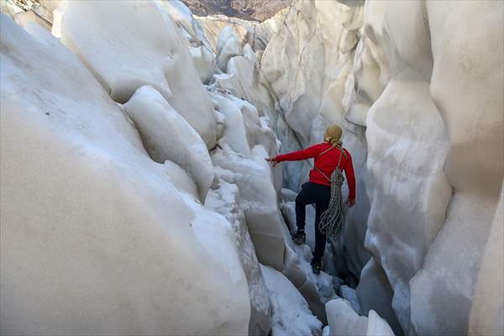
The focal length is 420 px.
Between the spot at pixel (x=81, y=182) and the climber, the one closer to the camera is the spot at pixel (x=81, y=182).
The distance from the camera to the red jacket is 4.9 meters.
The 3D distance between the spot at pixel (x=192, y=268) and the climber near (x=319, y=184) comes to 2.8 meters.
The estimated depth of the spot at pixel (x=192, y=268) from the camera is 2.5 meters.
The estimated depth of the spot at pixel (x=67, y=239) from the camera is 2.3 meters.
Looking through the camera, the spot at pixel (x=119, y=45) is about 4.0 meters away.
